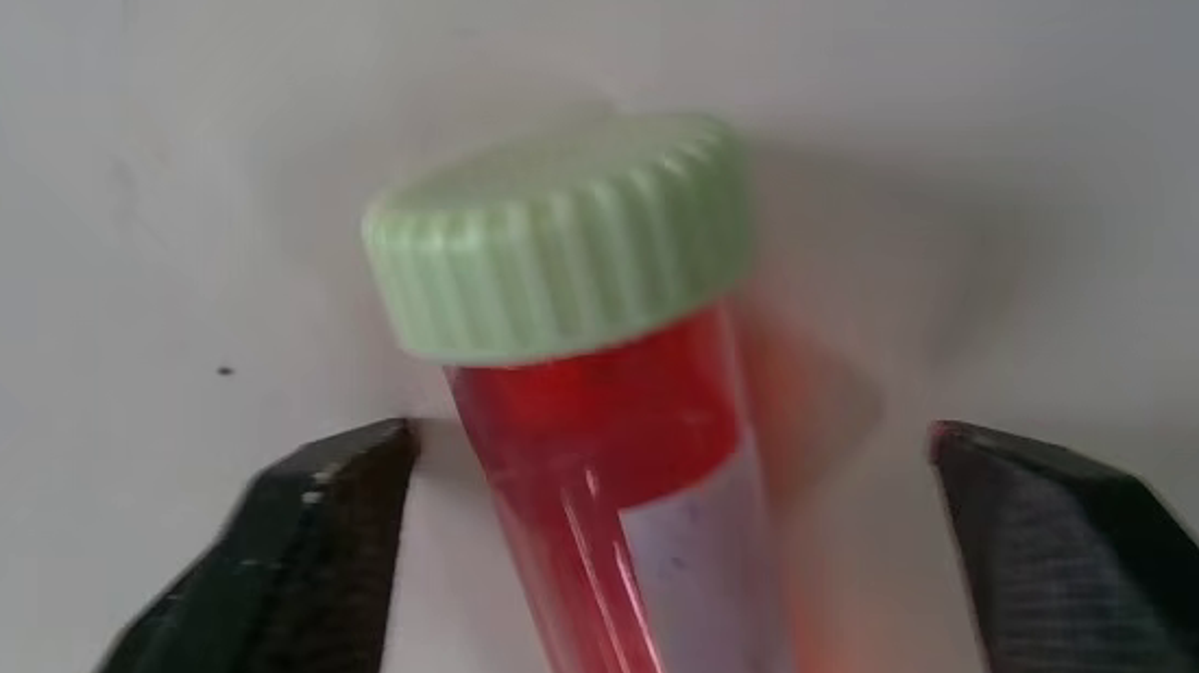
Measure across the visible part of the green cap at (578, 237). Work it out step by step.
Physical size ≈ 3.5 cm
Opposite edges: (383, 300), (748, 184)
Apparent size = √((748 − 383)² + (300 − 184)²) = 383 px
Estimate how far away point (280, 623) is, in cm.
6.4
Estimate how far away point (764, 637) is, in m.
0.094
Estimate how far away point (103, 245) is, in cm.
9.4
